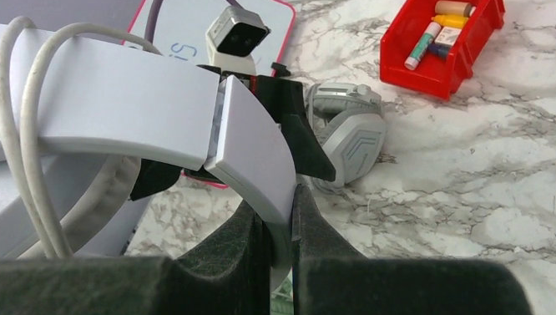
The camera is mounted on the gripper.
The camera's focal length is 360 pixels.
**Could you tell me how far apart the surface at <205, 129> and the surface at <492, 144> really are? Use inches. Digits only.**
18.7

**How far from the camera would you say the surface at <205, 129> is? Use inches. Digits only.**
3.3

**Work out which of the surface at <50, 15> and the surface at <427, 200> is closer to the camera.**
surface at <427, 200>

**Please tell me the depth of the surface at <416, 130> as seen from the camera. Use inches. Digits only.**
20.8

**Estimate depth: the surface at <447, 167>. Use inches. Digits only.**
18.9

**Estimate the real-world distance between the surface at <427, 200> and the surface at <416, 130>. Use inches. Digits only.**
4.3

